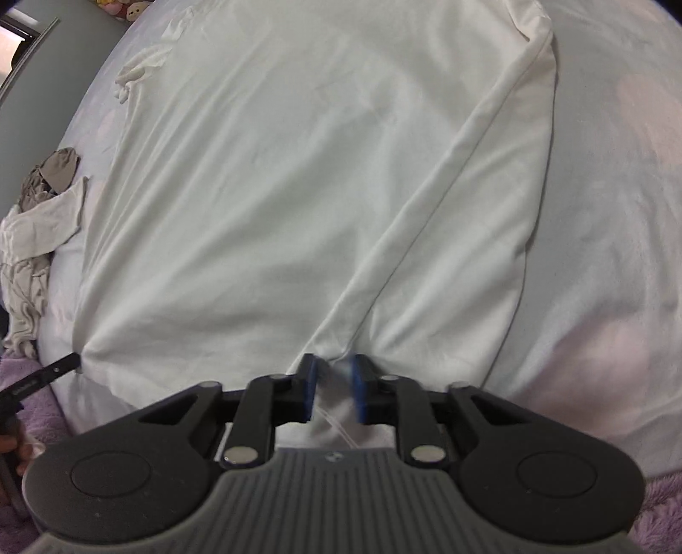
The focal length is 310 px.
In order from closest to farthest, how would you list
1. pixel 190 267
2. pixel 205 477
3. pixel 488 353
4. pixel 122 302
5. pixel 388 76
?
pixel 205 477 → pixel 488 353 → pixel 388 76 → pixel 190 267 → pixel 122 302

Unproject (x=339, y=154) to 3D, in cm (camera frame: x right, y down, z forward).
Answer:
(0.2, -7.9, 17.9)

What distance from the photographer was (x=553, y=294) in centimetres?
12.2

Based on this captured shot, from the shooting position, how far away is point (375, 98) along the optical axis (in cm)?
17.7

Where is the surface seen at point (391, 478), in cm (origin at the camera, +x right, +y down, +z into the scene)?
(1.0, 3.5, 5.1)

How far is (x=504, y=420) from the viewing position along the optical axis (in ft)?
0.231

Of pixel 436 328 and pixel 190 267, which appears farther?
pixel 190 267

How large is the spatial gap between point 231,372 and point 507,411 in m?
0.160

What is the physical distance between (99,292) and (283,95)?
0.267 meters

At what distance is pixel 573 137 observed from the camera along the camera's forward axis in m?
0.124

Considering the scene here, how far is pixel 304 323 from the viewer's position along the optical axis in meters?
0.170

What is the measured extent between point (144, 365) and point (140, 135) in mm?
274

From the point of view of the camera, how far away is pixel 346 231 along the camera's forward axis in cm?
16.9

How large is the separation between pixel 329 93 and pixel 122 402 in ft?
1.032

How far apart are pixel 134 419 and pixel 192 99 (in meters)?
0.327

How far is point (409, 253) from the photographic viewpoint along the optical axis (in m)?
0.154

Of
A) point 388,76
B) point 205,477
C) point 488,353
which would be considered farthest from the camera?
point 388,76

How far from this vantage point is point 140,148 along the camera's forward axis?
11.72 inches

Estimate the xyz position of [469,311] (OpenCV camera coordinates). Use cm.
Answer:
(6.1, 1.1, 13.8)

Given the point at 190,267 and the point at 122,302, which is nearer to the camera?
the point at 190,267

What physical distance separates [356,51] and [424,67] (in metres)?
0.060

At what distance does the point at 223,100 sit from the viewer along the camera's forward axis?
0.241 meters
